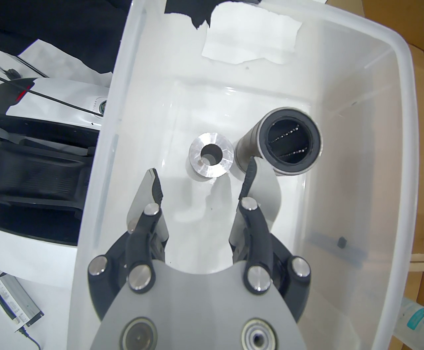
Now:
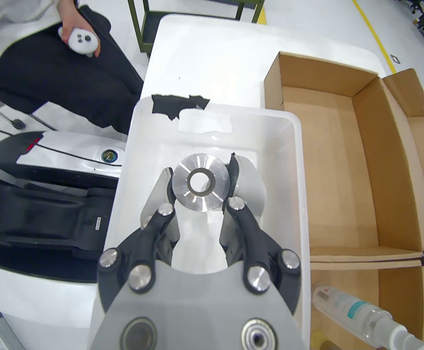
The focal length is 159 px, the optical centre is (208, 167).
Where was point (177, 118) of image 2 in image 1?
[206, 24]
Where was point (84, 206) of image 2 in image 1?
[84, 166]
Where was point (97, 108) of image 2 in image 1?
[93, 46]
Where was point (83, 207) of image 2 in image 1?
[83, 167]
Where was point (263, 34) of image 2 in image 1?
out of view
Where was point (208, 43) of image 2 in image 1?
out of view
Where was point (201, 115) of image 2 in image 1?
[249, 20]
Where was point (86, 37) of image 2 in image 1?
out of view
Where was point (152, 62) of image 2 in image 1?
out of view
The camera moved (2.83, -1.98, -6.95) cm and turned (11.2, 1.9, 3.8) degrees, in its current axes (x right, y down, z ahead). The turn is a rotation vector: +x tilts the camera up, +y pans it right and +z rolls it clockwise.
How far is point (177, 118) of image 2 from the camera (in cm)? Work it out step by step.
In image 1: (206, 24)
Lens distortion: too large to triangulate
Depth ≈ 20.7 cm
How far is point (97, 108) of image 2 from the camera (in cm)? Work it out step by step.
In image 1: (93, 46)
Lens distortion: too large to triangulate
Depth ≈ 44.3 cm
